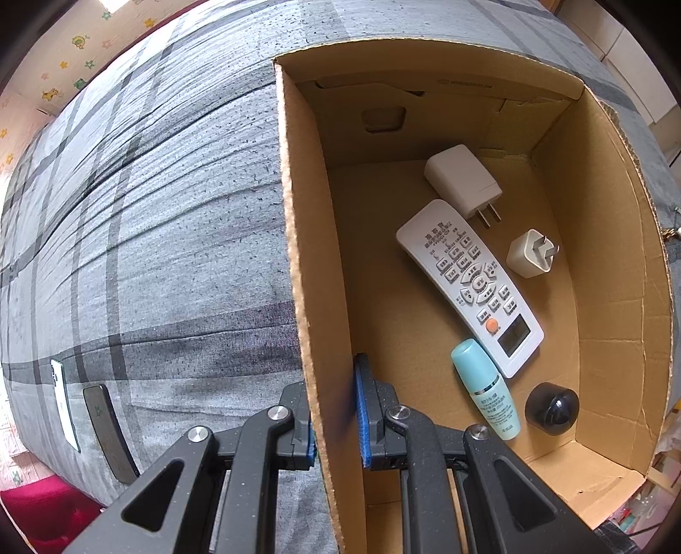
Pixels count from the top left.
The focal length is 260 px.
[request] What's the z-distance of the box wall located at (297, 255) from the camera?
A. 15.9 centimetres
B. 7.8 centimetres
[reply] B
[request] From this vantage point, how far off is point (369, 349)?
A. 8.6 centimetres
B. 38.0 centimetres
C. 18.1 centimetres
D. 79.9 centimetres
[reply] C
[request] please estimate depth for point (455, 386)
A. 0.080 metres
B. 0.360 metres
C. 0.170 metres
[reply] C
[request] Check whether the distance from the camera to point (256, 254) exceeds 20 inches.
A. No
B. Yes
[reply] A
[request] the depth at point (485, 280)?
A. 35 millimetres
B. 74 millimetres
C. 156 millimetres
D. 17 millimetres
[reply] C
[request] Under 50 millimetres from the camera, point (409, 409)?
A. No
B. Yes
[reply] A
